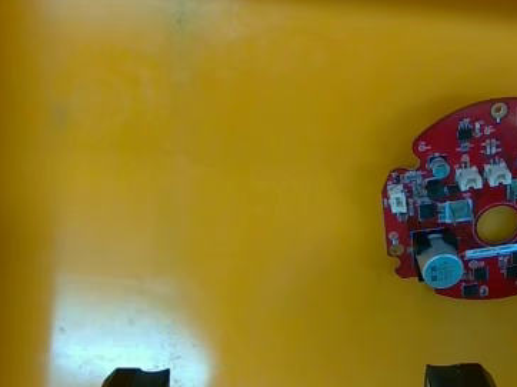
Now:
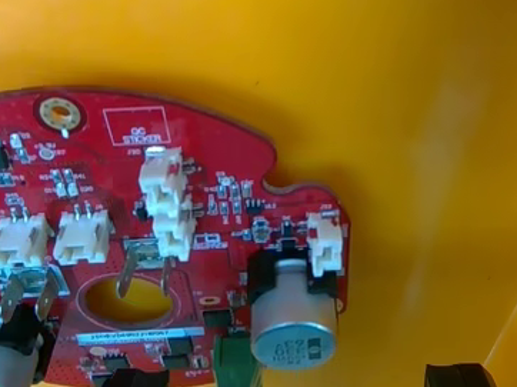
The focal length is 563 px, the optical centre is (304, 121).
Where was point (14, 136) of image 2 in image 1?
[477, 123]
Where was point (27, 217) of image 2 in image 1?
[469, 167]
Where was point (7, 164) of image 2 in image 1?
[469, 138]
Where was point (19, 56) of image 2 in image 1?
[459, 95]
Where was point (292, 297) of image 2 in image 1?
out of view
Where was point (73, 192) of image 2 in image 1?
[493, 151]
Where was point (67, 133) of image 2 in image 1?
[499, 120]
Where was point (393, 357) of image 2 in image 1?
out of view
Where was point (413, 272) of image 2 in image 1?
out of view
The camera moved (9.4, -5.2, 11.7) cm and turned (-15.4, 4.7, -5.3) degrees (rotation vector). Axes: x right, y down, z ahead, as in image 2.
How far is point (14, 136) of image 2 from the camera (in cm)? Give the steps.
Same point in image 1: (477, 123)
Lens distortion: small
Corrected for the turn = (477, 123) rotated by (15.4, -4.7, 5.3) degrees = (438, -16)
Disparity in x = 438 - 14 = 424 px
Pixels from centre = 438 - 304 = 134 px
Depth = (focal length × move right - pixels from centre × move ahead) / disparity = (563 × 9.4 - 134 × 11.7) / 424 = (5292.2 - 1567.8) / 424 = 3724.4 / 424 = 8.8 cm
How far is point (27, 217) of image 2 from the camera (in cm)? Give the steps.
Same point in image 1: (469, 167)
Lens distortion: small
Corrected for the turn = (469, 167) rotated by (15.4, -4.7, 5.3) degrees = (423, 28)
Disparity in x = 423 - 27 = 396 px
Pixels from centre = 423 - 304 = 119 px
Depth = (focal length × move right - pixels from centre × move ahead) / disparity = (563 × 9.4 - 119 × 11.7) / 396 = (5292.2 - 1392.3) / 396 = 3899.9 / 396 = 9.8 cm
